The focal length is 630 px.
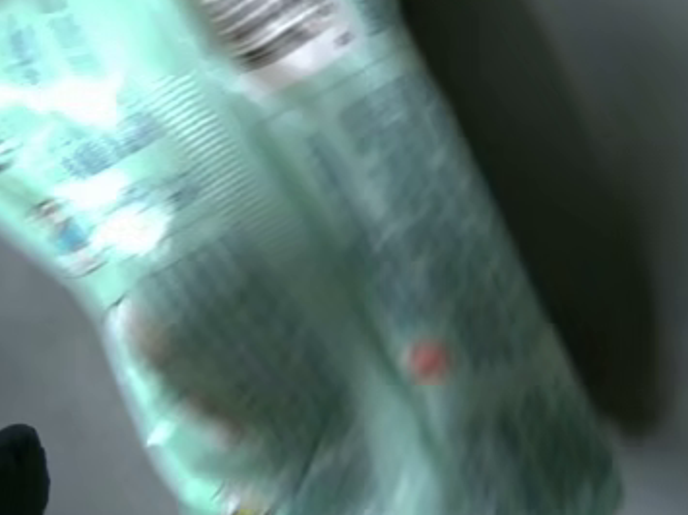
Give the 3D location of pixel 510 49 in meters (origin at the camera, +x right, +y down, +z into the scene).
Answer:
(0.029, -0.036, 0.106)

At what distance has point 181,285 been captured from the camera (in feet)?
0.308

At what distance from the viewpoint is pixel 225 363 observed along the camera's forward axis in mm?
95

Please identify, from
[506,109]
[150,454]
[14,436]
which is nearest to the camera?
[14,436]

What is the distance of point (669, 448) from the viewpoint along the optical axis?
0.405ft

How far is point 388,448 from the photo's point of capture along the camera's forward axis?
9.7 cm

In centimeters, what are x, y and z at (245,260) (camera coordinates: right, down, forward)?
(-1.4, 0.0, 9.4)

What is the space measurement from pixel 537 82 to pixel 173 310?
71 mm

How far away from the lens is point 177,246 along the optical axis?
93mm

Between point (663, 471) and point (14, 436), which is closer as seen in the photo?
point (14, 436)

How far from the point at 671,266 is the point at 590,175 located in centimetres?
2.3

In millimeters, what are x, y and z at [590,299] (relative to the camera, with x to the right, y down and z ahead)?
(46, 8, 117)

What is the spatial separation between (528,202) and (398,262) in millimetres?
34

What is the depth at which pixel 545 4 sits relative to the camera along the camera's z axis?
0.103m

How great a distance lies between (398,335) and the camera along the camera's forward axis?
9.5 centimetres

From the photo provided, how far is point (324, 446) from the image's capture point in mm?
97

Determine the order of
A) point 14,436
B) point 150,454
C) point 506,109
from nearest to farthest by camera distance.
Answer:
point 14,436 < point 506,109 < point 150,454

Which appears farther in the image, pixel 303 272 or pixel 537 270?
pixel 537 270

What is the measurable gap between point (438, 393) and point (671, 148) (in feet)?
0.196

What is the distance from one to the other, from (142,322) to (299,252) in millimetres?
25

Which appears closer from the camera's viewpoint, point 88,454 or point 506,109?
point 506,109

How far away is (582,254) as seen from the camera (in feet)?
0.376
